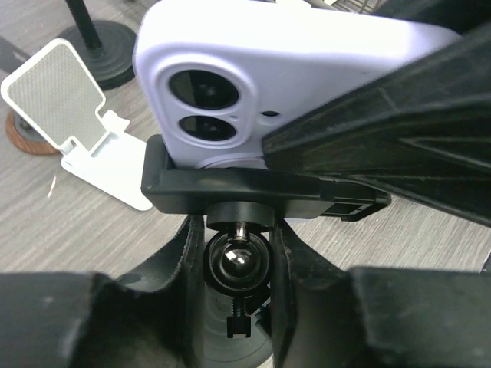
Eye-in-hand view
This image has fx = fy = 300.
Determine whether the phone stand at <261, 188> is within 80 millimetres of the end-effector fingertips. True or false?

true

